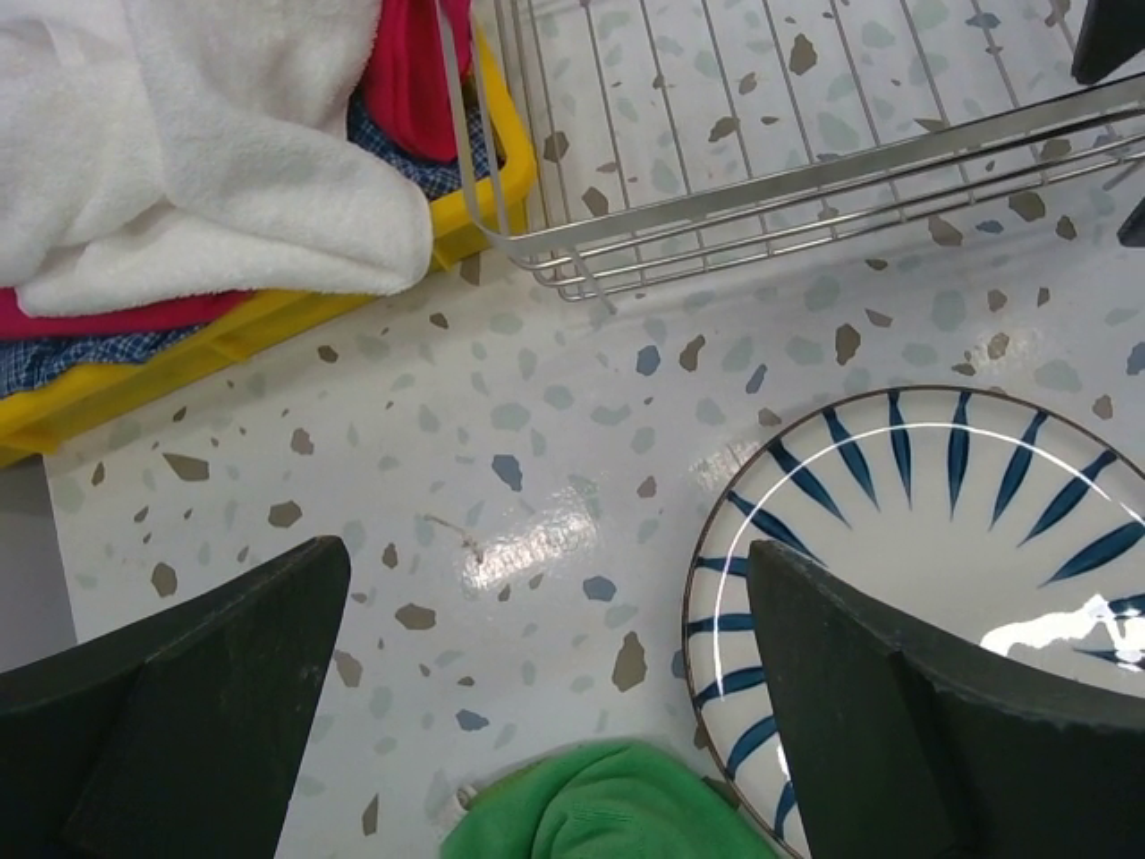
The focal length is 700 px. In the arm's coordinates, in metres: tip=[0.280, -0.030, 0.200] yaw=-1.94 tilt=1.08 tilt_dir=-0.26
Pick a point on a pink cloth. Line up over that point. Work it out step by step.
Pink cloth: at (201, 308)
Spot straight below the gripper: (640, 577)
Gap right in the picture ≈ -0.187 m
Gap up in the picture ≈ 0.115 m
Picture right, in the arm's axes = (cos(yaw), sin(yaw)) = (cos(-1.94), sin(-1.94)) = (-0.361, -0.933)
Picture up, in the arm's axes = (-sin(yaw), cos(yaw)) = (0.933, -0.361)
Move = gap right × picture right + gap up × picture up = -0.187 × (-0.361, -0.933) + 0.115 × (0.933, -0.361) = (0.175, 0.133) m
New position = tip + move = (0.280, -0.030) + (0.175, 0.133) = (0.455, 0.103) m
Length of the move = √(0.175² + 0.133²) = 0.220 m
Lined up to begin with (within 0.02 m)? 0.220 ≥ 0.02, so no
